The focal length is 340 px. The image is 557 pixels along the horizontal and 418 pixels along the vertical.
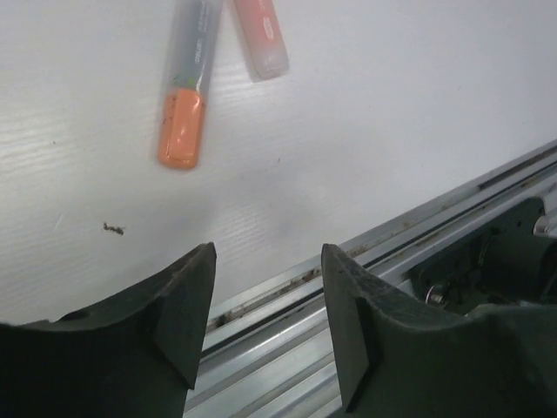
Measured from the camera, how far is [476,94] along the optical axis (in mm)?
325

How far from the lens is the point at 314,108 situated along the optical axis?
0.25 metres

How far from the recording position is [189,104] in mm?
197

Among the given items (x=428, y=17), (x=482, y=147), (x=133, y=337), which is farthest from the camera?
(x=482, y=147)

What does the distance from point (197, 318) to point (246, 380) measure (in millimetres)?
144

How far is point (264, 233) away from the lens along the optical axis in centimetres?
23.9

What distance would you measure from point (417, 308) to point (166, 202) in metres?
0.17

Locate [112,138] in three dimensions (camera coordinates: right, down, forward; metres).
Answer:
(-0.096, -0.043, 0.193)

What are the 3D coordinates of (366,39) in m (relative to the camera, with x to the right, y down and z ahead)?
(0.067, -0.136, 0.264)

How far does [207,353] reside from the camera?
23.3 cm

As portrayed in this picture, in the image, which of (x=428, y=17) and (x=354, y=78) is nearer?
(x=354, y=78)

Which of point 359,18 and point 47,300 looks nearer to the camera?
point 47,300

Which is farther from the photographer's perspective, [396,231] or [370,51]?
[396,231]

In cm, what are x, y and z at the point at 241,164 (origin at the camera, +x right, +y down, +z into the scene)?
(-2.6, -3.3, 22.8)

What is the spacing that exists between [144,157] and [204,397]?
16.4 cm

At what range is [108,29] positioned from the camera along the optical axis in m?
0.19

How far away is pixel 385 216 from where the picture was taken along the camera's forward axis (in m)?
0.29

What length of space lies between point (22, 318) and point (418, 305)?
0.663 ft

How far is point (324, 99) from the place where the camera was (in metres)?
0.25

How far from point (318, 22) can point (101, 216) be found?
0.648ft

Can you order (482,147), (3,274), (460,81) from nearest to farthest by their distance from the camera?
(3,274) → (460,81) → (482,147)

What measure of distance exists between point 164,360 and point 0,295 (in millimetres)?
144

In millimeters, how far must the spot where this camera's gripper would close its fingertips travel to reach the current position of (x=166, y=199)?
91

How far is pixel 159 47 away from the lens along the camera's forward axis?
20.0 centimetres

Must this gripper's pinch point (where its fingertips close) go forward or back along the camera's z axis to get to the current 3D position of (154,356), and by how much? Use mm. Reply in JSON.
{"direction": "back", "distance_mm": 65}

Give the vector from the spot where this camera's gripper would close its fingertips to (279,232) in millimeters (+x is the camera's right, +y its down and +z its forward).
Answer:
(5, -3, 95)

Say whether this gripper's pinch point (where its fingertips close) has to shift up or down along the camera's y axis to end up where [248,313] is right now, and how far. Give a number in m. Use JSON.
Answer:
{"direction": "down", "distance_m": 0.054}
